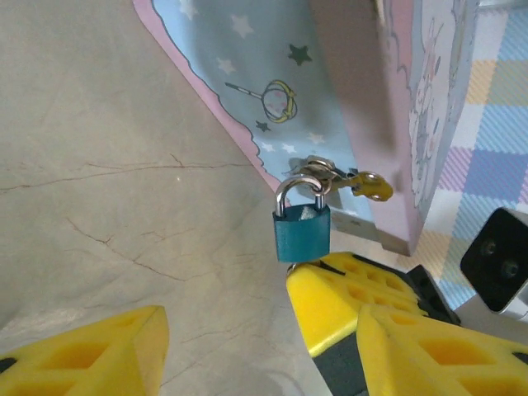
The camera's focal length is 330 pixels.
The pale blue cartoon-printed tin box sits 81 millimeters from the camera.
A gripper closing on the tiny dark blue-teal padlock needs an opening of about 25 millimeters.
